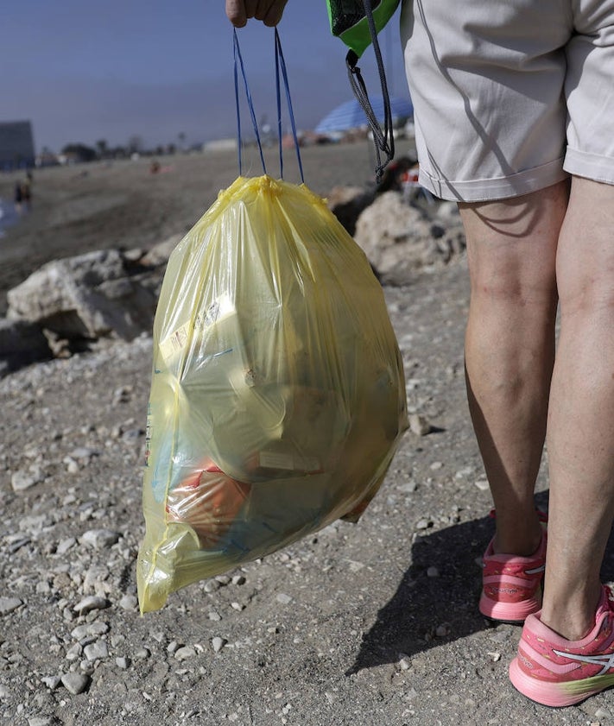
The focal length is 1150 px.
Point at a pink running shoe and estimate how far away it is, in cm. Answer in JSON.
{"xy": [512, 583], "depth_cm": 147.0}
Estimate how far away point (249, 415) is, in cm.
138.0
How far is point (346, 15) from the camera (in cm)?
136.6
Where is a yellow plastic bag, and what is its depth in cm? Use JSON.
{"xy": [262, 386], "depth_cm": 137.9}
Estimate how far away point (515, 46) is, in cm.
128.0
